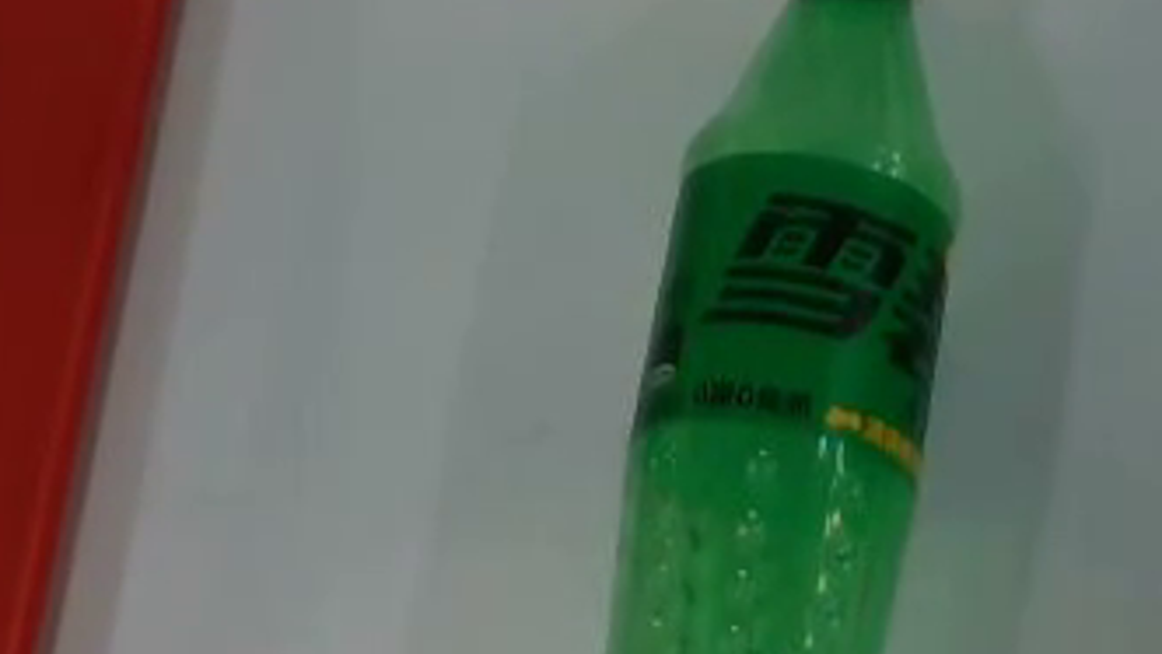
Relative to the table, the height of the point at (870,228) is 59 mm.
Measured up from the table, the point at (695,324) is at 57 mm.
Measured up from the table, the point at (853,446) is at 54 mm.
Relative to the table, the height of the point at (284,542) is 0 mm.
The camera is 444 mm above the table.
